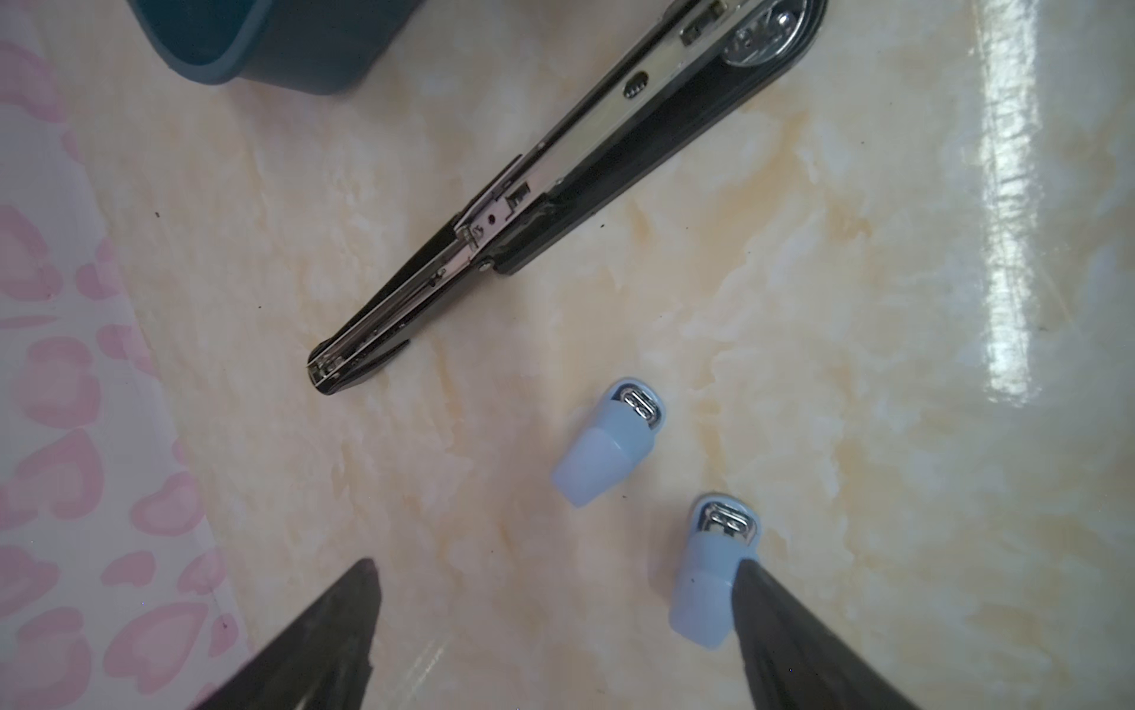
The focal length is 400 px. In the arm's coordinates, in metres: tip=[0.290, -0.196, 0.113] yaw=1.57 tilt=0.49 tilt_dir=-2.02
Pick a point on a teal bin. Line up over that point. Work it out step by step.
Teal bin: pixel (276, 37)
Spot straight below the gripper: (623, 454)
Error right in the image ≈ -0.139 m
Error up in the image ≈ 0.145 m
Image right, in the arm's axes = (cos(yaw), sin(yaw)) = (cos(1.57), sin(1.57)) = (0.001, 1.000)
Image up, in the arm's axes = (-sin(yaw), cos(yaw)) = (-1.000, 0.001)
Move = error right × image right + error up × image up = -0.139 × (0.001, 1.000) + 0.145 × (-1.000, 0.001) = (-0.145, -0.139) m
Goal = tip + move = (0.290, -0.196) + (-0.145, -0.139) = (0.145, -0.335) m
Length of the move = √((-0.145)² + (-0.139)²) = 0.201 m
Lined up before the move (within 0.02 m)? 0.201 ≥ 0.02, so no
